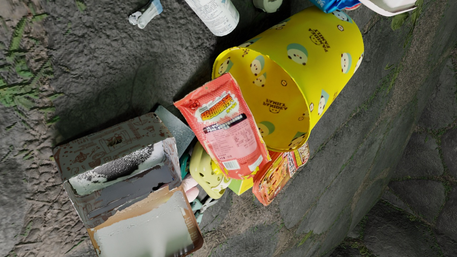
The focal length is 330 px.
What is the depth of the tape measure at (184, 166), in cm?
69.9
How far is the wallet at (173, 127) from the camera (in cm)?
62.8
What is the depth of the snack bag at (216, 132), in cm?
64.7
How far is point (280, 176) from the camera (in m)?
0.74
